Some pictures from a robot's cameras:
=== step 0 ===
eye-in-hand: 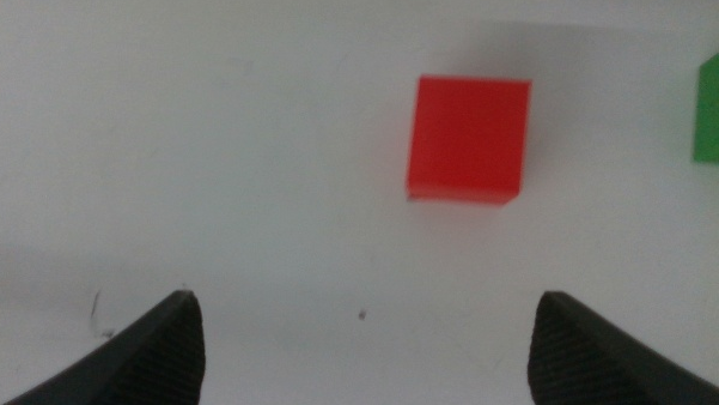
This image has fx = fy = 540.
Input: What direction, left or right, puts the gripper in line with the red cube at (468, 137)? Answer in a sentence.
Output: Compared with the jaws, the red cube at (468, 137) is off to the right.
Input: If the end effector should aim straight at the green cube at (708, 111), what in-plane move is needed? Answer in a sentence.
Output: The lateral and vertical move bringing the gripper in line with the green cube at (708, 111) is 17.5 cm right and 1.5 cm up.
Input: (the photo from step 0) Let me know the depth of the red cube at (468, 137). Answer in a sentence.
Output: The red cube at (468, 137) is at a depth of 24.4 cm.
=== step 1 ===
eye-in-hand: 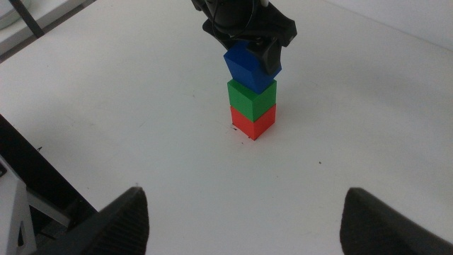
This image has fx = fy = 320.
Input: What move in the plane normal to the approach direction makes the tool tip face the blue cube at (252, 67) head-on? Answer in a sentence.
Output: The gripper is lined up with the blue cube at (252, 67) once it moves 2.3 cm right and 0.5 cm up.
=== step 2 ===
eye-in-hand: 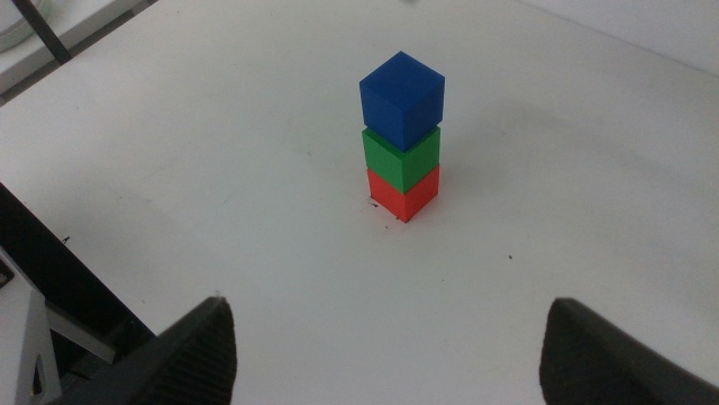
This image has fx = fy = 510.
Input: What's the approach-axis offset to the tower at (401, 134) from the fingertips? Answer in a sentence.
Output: The fingertips would come level with the tower at (401, 134) after a forward move of 29.8 cm.
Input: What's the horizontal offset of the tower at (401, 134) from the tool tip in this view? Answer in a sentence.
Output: The left/right gap between the gripper fingers and the tower at (401, 134) measures 2.6 cm right.
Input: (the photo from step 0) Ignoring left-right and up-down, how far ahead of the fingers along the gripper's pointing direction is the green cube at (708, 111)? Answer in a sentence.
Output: The approach depth from the fingertips to the green cube at (708, 111) is about 16.3 cm.
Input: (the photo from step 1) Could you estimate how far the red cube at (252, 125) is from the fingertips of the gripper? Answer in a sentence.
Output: The gap between the jaw tips and the red cube at (252, 125) is about 35.7 cm.
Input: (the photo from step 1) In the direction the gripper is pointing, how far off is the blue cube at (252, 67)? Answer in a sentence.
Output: Depth-wise, along the approach, the blue cube at (252, 67) lies in front of the fingers by 28.2 cm.
